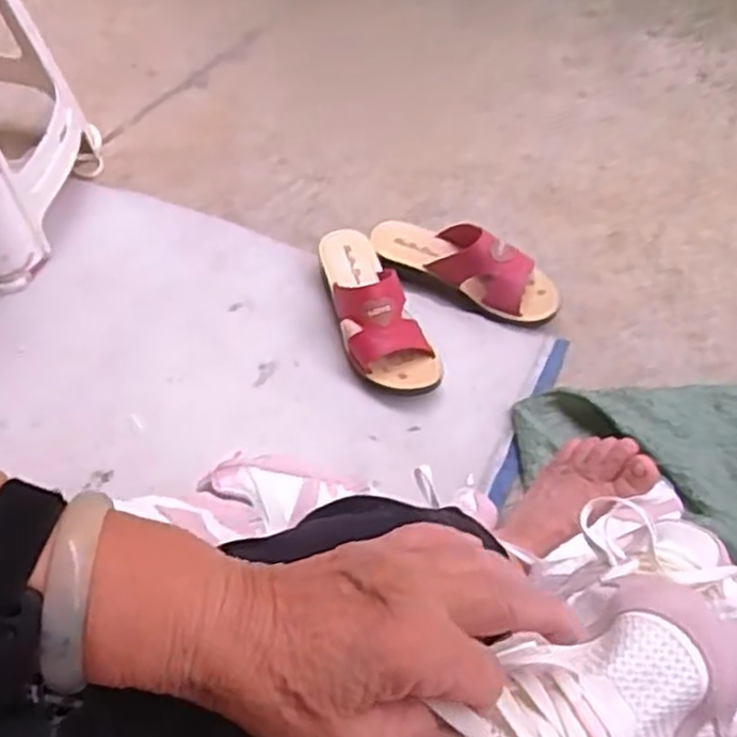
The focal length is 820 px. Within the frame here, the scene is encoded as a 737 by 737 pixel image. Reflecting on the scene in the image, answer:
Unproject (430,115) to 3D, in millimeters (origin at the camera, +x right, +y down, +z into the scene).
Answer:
(82, -337, 1103)

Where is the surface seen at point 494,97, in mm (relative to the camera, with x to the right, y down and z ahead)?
(175, -378, 1158)

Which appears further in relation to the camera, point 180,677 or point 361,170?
point 361,170

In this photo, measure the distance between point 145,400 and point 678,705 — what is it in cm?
65.4

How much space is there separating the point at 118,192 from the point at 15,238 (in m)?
0.160

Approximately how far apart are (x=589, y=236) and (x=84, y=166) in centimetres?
65.9

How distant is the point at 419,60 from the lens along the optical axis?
118.9cm

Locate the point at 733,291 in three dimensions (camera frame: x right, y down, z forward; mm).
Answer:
(431, -91, 982)

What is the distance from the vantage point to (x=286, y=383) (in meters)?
0.890

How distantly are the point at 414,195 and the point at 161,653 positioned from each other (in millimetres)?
841

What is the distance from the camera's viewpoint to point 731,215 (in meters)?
1.056

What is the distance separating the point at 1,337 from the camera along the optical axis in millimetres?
912

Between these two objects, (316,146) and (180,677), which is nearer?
(180,677)

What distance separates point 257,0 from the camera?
126.9 cm

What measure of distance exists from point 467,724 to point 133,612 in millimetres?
127

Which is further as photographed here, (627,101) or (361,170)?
(627,101)

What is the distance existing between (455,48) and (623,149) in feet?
0.948

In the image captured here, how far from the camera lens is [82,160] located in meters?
1.077

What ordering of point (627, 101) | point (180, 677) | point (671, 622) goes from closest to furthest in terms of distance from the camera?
point (180, 677) < point (671, 622) < point (627, 101)

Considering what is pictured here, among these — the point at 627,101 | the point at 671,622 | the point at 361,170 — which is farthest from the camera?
the point at 627,101

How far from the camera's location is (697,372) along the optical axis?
913 millimetres

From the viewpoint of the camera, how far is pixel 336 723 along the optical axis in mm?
265

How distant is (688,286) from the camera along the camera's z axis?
986 millimetres
